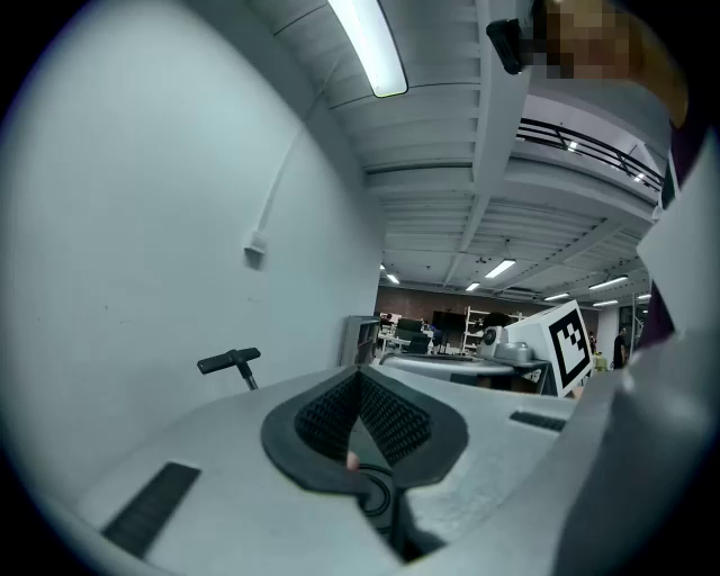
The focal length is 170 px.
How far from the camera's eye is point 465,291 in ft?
15.144

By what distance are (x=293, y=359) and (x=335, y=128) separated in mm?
1802

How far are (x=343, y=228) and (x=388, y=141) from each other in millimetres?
928

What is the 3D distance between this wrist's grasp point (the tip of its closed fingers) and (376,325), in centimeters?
200.1

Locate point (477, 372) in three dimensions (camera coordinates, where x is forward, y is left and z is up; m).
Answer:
(0.109, -0.093, -0.069)

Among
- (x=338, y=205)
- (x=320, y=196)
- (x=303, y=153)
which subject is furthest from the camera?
(x=338, y=205)

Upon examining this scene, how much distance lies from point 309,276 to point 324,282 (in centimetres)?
18.4

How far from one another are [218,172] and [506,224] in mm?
3180

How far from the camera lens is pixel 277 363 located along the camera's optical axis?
887 mm

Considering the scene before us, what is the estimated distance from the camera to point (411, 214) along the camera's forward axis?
242.6cm

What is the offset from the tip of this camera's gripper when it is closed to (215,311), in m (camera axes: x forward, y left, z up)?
(0.456, 0.592, -0.049)

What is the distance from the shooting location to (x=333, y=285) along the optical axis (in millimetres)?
1384

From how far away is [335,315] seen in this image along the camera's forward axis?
1.460m

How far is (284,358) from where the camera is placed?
3.078ft

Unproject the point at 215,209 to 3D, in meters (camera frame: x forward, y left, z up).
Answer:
(0.514, 0.562, 0.298)

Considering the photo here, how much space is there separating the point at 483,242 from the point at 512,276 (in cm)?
228.1

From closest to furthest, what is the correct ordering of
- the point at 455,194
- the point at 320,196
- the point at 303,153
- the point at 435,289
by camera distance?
the point at 303,153 → the point at 320,196 → the point at 455,194 → the point at 435,289

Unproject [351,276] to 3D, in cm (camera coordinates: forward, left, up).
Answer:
(167.9, 7.8, 9.7)

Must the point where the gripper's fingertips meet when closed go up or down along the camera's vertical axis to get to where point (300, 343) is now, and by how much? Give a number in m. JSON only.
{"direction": "down", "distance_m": 0.336}

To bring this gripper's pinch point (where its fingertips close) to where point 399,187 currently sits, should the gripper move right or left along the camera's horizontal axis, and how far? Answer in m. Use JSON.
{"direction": "right", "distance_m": 0.414}

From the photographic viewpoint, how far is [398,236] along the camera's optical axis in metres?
3.270

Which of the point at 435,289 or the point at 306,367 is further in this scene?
the point at 435,289

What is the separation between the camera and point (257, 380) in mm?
754

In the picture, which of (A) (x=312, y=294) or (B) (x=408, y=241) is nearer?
(A) (x=312, y=294)

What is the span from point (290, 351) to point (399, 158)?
192.6cm

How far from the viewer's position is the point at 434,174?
1431 mm
